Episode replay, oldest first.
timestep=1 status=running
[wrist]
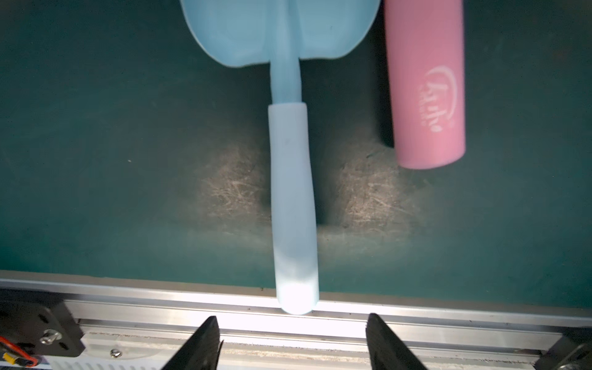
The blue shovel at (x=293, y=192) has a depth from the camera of 107 millimeters.
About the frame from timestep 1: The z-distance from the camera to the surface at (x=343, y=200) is 126 millimeters.
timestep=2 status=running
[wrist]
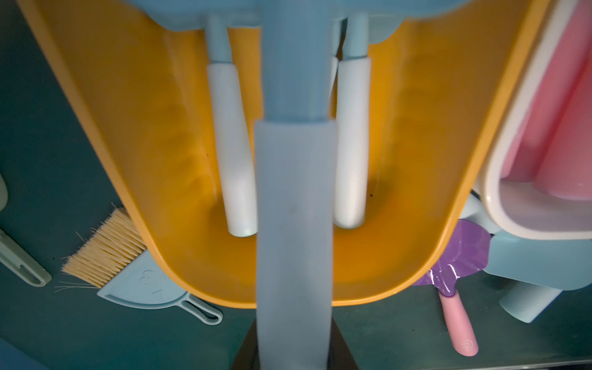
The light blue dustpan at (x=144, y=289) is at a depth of 232 millimeters.
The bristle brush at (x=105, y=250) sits 201 millimeters from the camera.
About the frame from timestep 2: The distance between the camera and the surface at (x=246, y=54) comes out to 123 millimeters.
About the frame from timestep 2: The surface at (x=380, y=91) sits 132 millimeters from the camera.
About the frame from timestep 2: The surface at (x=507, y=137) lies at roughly 83 millimeters from the camera.
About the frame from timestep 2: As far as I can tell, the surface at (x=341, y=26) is 113 millimeters from the camera.
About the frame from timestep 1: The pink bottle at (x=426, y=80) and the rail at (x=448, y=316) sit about 173 millimeters from each other.
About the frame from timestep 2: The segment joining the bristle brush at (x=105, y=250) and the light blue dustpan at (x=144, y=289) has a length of 59 millimeters.
